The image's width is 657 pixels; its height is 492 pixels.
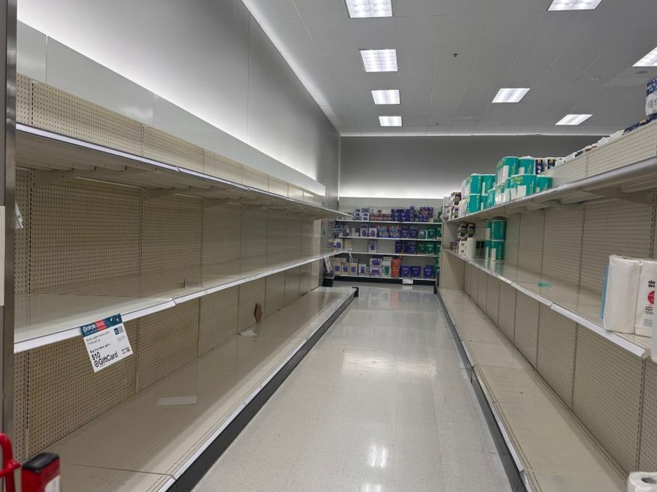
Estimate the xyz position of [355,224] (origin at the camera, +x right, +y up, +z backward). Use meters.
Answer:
(0.67, 0.53, -11.18)

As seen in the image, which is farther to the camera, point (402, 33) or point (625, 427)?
point (402, 33)

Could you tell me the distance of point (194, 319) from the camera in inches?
131

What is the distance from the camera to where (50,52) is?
6.75 ft

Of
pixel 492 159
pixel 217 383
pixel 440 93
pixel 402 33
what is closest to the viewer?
pixel 217 383

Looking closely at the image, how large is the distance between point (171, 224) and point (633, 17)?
5.22 meters

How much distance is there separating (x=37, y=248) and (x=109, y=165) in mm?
478

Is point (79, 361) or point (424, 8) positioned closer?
point (79, 361)

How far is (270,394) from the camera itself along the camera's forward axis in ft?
10.4

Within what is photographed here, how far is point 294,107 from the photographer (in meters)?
7.10

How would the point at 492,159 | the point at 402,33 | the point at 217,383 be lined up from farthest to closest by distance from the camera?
the point at 492,159
the point at 402,33
the point at 217,383

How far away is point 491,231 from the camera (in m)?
5.33

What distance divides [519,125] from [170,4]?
8.25 metres

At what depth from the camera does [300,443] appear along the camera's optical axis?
8.33ft

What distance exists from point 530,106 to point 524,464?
7.54 metres

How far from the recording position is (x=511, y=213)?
4.62 metres

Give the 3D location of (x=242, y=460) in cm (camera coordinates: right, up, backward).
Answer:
(-45, -113, -233)

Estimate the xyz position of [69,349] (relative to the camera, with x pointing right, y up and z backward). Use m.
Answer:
(-1.23, -0.50, -2.10)

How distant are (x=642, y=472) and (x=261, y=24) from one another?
5546mm

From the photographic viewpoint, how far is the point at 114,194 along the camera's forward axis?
2.45 meters

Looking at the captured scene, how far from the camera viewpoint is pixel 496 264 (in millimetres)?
4545

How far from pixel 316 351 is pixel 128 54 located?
305 centimetres

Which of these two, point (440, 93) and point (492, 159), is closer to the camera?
point (440, 93)
